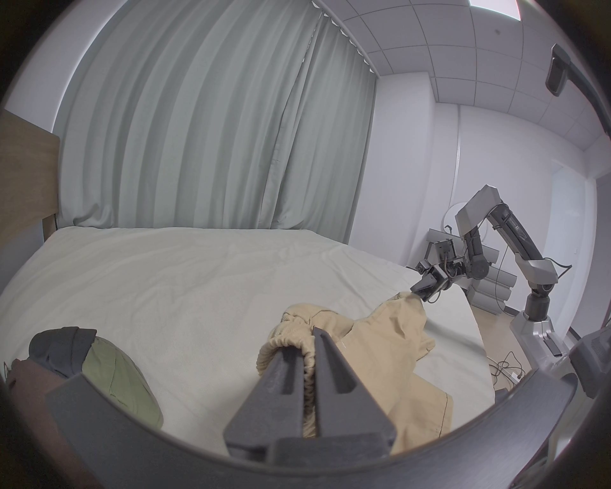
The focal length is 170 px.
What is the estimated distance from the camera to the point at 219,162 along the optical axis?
93.9cm

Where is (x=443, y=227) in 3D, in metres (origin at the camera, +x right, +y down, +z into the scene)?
(2.042, -0.254, 1.991)

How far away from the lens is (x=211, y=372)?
7.53 inches

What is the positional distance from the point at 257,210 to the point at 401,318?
1228mm

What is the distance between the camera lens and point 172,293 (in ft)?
1.071

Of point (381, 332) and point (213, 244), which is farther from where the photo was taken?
point (213, 244)

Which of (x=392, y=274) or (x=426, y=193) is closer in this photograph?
(x=392, y=274)

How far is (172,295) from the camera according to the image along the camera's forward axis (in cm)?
32.1

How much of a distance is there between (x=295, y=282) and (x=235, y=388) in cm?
38.4

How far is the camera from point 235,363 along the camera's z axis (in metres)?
0.220

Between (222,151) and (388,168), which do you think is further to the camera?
(388,168)

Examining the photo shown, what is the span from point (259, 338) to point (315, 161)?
155.0 cm

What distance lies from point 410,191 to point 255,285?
2.098 m

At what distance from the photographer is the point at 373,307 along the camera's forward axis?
472mm

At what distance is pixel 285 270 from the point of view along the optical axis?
2.036 feet

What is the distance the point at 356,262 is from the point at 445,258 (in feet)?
1.845

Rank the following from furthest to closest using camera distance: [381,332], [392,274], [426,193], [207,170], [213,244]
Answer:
[426,193]
[207,170]
[392,274]
[213,244]
[381,332]

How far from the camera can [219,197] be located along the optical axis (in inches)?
40.35

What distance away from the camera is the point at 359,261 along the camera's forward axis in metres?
0.955

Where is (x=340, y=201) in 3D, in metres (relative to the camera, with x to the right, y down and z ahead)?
(0.416, -0.517, 1.919)

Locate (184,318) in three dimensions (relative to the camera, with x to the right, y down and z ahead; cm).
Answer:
(-24.5, 15.0, 27.2)

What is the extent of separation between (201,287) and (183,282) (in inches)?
2.37

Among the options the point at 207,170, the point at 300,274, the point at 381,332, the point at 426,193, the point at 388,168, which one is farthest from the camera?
the point at 426,193
